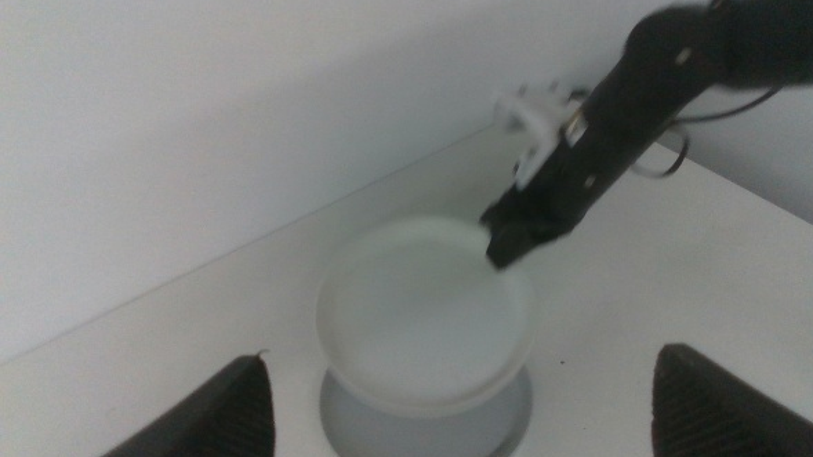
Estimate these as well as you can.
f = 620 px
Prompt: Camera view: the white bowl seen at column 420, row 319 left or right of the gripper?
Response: left

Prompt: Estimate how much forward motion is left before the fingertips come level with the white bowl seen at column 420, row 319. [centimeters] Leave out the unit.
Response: 37.3

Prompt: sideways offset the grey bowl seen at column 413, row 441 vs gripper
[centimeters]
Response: left 2.8

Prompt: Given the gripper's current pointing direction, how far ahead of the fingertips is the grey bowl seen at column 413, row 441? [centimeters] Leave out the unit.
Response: 32.9

